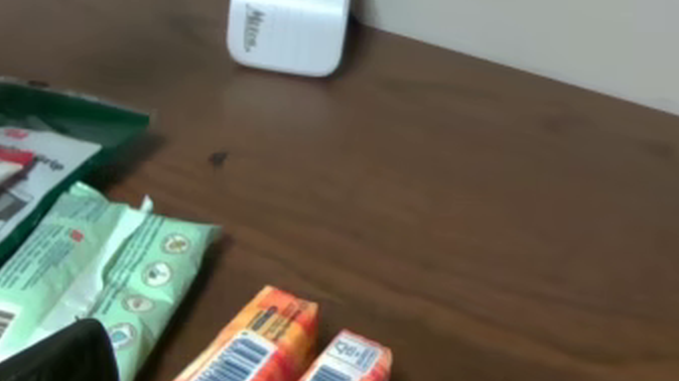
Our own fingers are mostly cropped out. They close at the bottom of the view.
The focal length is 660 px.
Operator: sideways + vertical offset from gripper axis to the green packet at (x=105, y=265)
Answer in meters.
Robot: 0.144 left, then 0.099 down
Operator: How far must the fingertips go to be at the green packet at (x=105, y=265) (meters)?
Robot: 0.239
